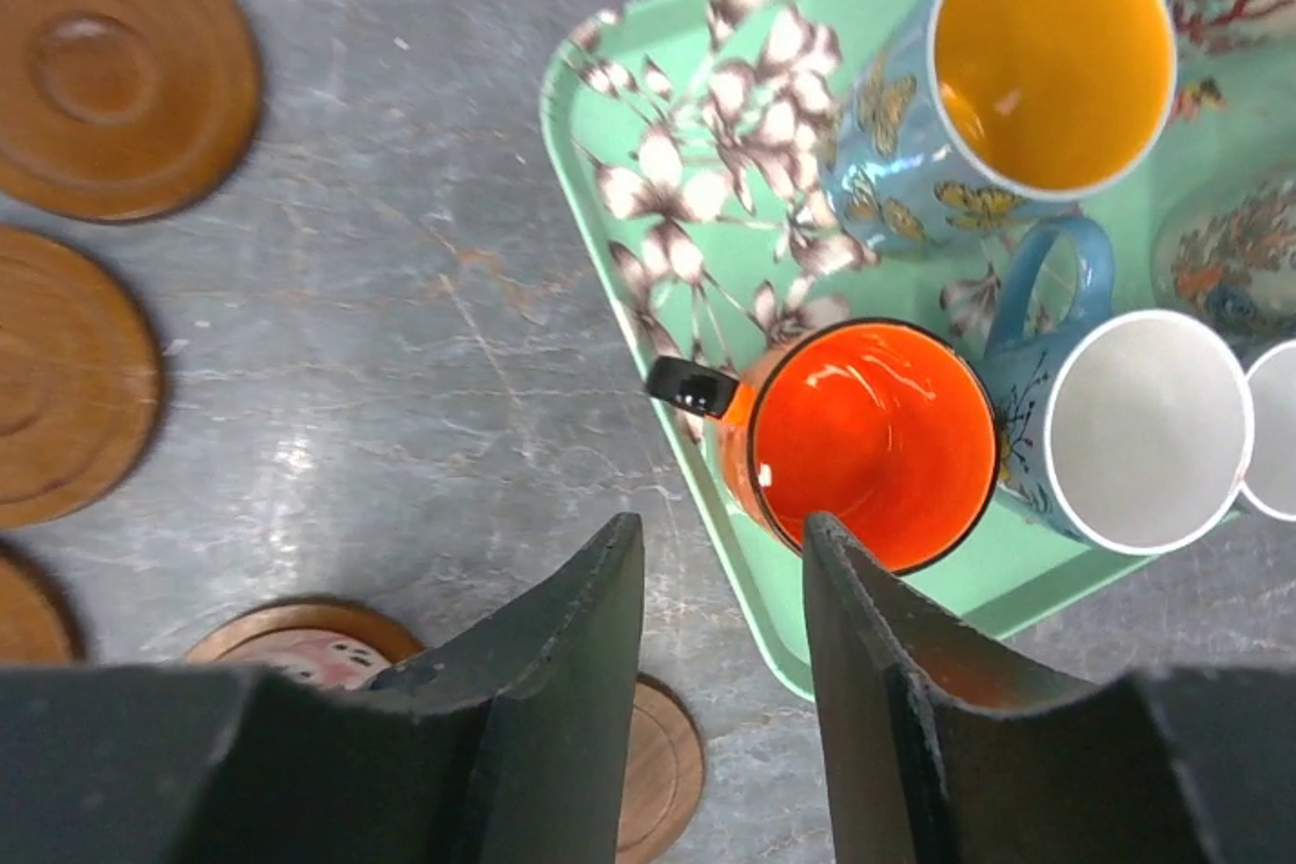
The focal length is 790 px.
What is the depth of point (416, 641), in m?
0.319
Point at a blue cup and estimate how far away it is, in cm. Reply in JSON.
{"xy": [1122, 400], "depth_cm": 29.2}
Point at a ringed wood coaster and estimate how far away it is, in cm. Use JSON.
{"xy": [663, 779], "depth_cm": 33.6}
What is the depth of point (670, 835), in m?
0.338
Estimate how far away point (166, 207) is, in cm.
28.9
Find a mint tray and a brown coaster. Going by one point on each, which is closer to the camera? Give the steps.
Mint tray: pixel (694, 86), depth ≈ 32.9 cm
Brown coaster: pixel (58, 340), depth ≈ 28.3 cm
Comparison: 28.3 < 32.9
Closer to the camera: brown coaster
